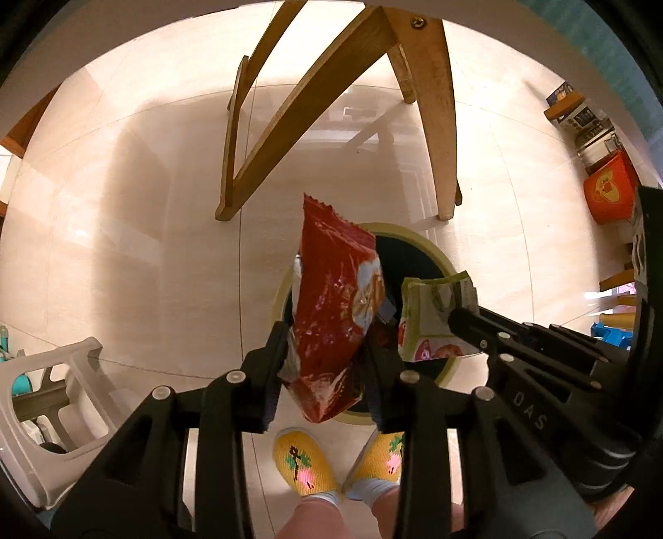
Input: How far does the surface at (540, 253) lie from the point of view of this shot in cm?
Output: Approximately 52.8 cm.
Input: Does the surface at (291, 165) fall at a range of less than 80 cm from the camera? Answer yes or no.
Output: Yes.
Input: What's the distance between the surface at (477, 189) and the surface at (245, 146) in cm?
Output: Approximately 57.7 cm.
